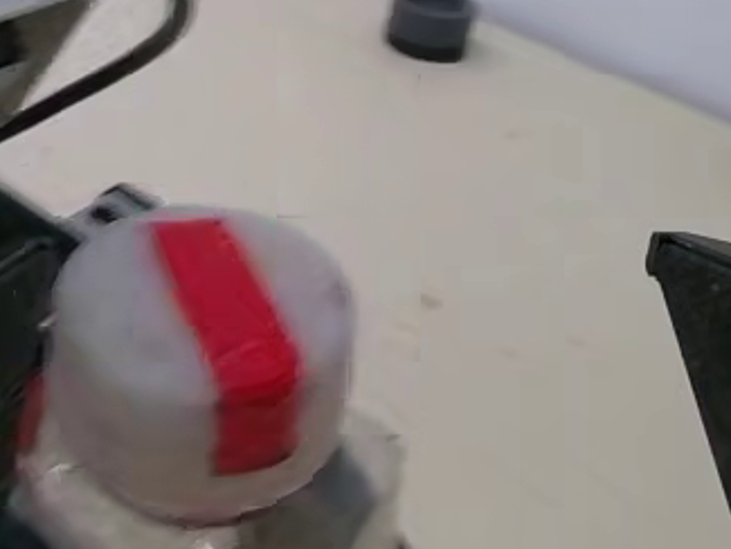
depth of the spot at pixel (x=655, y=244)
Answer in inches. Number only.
4.3
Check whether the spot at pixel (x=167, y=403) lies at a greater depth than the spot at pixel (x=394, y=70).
nope
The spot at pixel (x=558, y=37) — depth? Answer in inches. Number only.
27.1
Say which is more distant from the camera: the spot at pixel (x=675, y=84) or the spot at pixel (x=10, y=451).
spot at pixel (x=675, y=84)
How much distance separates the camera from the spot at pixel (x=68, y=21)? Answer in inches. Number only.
4.8
